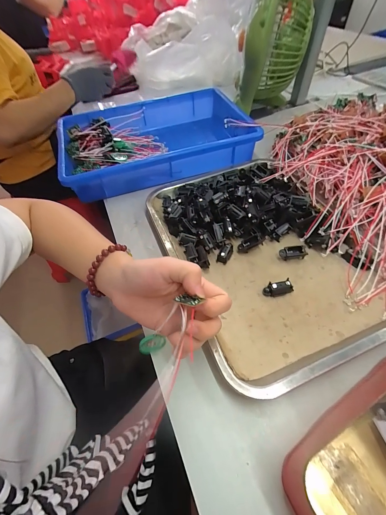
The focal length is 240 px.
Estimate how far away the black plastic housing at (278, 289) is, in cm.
30.3
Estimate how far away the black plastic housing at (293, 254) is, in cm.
33.4
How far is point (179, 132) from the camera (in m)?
0.46
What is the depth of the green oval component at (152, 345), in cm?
25.8
